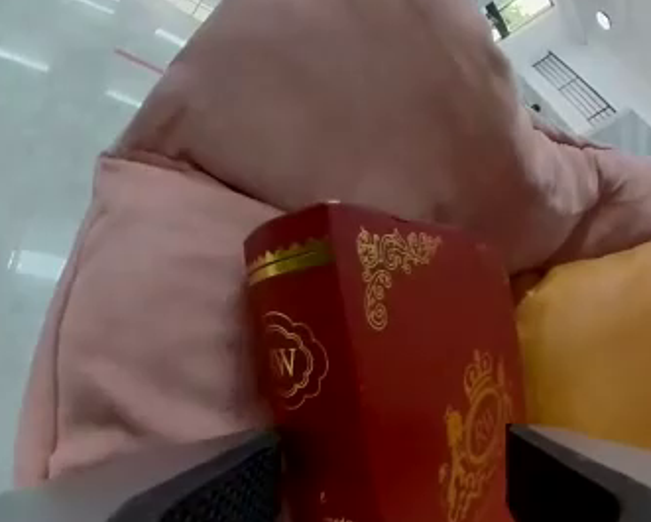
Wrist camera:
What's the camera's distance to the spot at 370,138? about 13.3 cm
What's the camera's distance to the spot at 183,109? about 11.3 cm
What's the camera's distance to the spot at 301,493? about 9.1 cm
